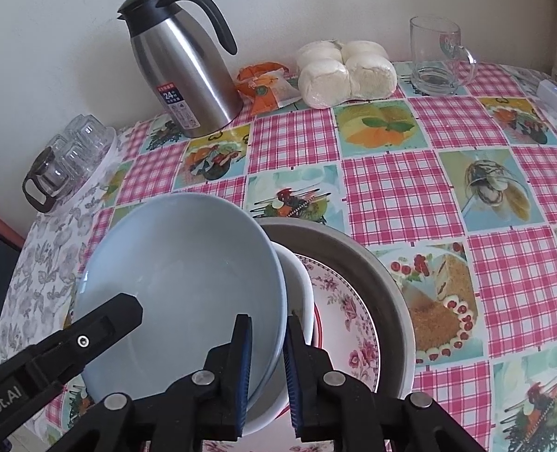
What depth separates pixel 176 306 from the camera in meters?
0.147

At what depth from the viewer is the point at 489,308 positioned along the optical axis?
0.656ft

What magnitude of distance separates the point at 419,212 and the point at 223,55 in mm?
459

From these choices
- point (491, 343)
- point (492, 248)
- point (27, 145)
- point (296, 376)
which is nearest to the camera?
point (296, 376)

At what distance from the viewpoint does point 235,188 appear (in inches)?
14.37

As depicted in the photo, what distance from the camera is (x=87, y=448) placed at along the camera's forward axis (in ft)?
0.136

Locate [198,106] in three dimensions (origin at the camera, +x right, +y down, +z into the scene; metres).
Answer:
(-0.123, -0.193, 0.414)

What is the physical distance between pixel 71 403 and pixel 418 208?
0.486 meters

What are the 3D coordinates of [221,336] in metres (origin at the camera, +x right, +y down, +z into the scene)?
(-0.028, 0.055, 0.132)

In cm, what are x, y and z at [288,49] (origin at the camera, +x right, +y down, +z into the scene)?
(2.4, -34.4, 47.7)

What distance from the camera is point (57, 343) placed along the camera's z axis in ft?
0.246

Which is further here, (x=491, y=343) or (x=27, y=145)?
(x=27, y=145)

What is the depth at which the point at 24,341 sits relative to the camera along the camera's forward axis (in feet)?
1.104

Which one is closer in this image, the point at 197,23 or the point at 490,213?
the point at 490,213

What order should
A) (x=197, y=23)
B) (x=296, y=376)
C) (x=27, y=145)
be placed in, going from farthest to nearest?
(x=27, y=145), (x=197, y=23), (x=296, y=376)

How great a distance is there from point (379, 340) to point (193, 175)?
0.338 meters

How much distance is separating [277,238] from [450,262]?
0.167m

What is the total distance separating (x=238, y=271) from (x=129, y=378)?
0.083 meters

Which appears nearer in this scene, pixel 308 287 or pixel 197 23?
pixel 308 287

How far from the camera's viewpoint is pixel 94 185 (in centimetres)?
50.7

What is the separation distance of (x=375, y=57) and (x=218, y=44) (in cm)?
29.9

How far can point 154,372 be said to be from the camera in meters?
0.127

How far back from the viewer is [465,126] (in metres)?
0.315
